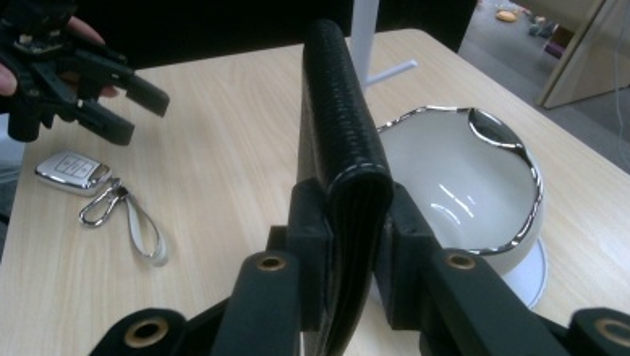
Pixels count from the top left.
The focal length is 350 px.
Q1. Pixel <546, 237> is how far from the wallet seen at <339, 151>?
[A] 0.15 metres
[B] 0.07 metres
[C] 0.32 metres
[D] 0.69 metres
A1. [C] 0.32 metres

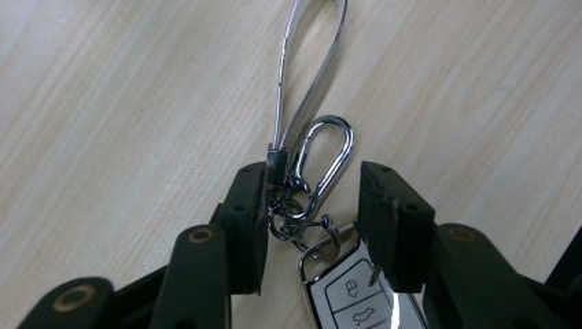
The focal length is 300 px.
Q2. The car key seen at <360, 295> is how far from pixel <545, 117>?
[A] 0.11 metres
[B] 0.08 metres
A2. [A] 0.11 metres

